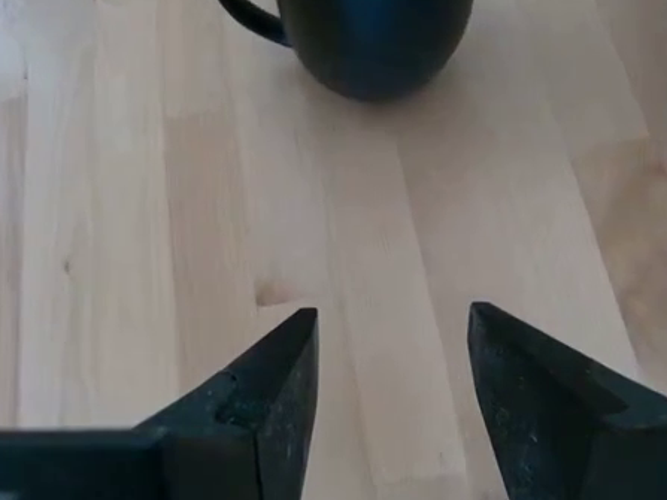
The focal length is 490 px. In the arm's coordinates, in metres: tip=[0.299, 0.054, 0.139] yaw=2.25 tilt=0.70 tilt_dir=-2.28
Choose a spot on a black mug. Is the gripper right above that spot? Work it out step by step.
Black mug: pixel (370, 33)
Where the gripper would land: (410, 381)
Gap right in the image ≈ -0.010 m
Gap up in the image ≈ 0.145 m
Image right, in the arm's axes = (cos(yaw), sin(yaw)) = (cos(2.25), sin(2.25)) = (-0.628, 0.778)
Image up, in the arm's axes = (-sin(yaw), cos(yaw)) = (-0.778, -0.628)
Move = gap right · image right + gap up · image up = -0.010 · (-0.628, 0.778) + 0.145 · (-0.778, -0.628) = (-0.107, -0.099) m
New position = tip + move = (0.299, 0.054) + (-0.107, -0.099) = (0.192, -0.045) m
Distance to move = √((-0.107)² + (-0.099)²) = 0.146 m
Lined up (within 0.02 m)? 0.146 ≥ 0.02, so no
